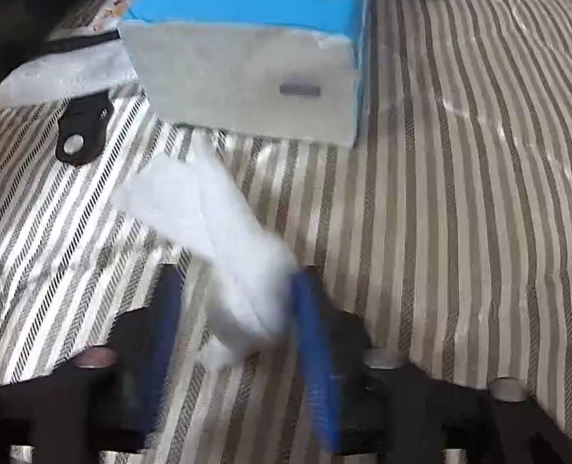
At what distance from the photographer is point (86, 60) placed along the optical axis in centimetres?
21.4

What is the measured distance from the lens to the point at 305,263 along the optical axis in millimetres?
149

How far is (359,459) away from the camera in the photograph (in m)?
0.115

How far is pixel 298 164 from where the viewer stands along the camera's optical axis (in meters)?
0.170

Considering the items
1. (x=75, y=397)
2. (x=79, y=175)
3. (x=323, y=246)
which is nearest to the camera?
(x=75, y=397)

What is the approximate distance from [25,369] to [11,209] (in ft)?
0.256

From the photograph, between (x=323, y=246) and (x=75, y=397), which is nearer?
(x=75, y=397)

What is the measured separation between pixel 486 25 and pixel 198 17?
0.605ft

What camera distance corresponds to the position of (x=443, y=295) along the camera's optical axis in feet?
0.458

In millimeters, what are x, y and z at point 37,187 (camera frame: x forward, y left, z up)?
(172, 113, 18)

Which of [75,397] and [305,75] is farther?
[305,75]

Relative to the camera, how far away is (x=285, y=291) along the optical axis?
13.1 cm

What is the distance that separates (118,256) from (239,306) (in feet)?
0.176

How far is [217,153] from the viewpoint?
6.88 inches

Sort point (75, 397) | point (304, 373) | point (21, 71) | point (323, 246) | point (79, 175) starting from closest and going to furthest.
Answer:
point (75, 397) → point (304, 373) → point (323, 246) → point (79, 175) → point (21, 71)

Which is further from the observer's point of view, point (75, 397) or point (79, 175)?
point (79, 175)

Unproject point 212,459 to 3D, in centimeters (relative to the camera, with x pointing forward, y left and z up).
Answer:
(11.7, 2.0, -7.0)

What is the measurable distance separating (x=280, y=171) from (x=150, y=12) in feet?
0.262

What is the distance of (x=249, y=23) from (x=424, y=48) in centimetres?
12.1

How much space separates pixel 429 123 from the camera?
177 mm

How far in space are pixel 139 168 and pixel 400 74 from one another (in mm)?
132

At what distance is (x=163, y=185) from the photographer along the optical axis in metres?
0.162

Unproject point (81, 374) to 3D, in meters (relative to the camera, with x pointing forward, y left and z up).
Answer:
(0.073, 0.038, -0.029)
